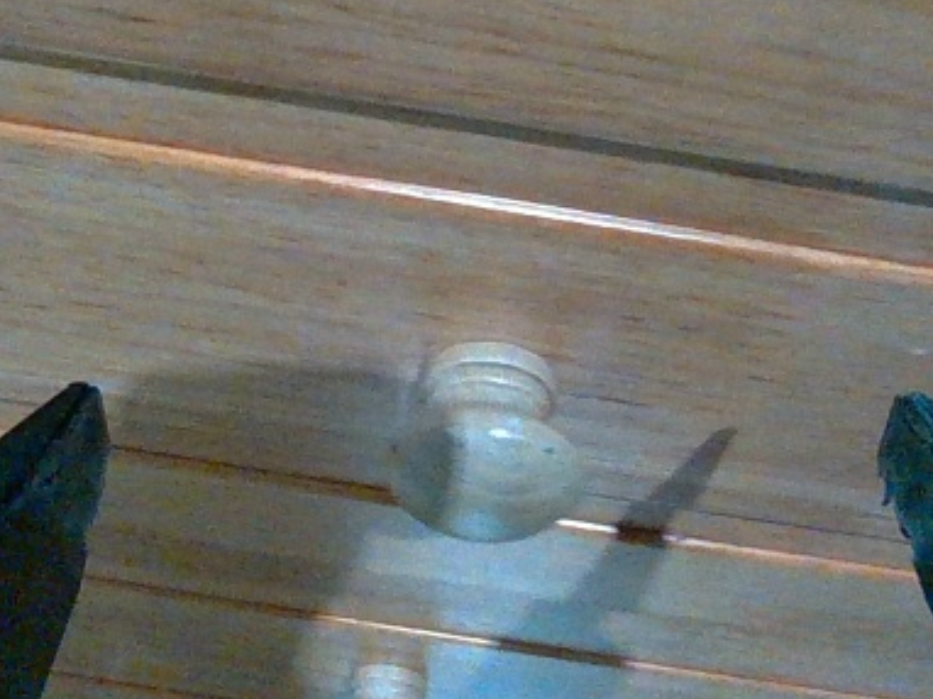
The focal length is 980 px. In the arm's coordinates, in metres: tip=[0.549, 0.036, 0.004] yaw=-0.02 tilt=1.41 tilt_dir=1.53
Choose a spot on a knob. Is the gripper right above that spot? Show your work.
Knob: pixel (484, 450)
Where the gripper would land: (466, 510)
Offset right in the image: about 0.002 m
Offset up in the image: about 0.005 m
Image right, in the arm's axes = (cos(yaw), sin(yaw)) = (cos(-0.02), sin(-0.02)) = (1.000, -0.020)
Image up, in the arm's axes = (-sin(yaw), cos(yaw)) = (0.020, 1.000)
Move = offset right * image right + offset up * image up = 0.002 * (1.000, -0.020) + 0.005 * (0.020, 1.000) = (0.002, 0.005) m
Goal = tip + move = (0.549, 0.036) + (0.002, 0.005) = (0.551, 0.041) m
Distance to move = sqrt(0.002^2 + 0.005^2) = 0.005 m
Lined up (within 0.02 m)? 0.005 < 0.02, so yes
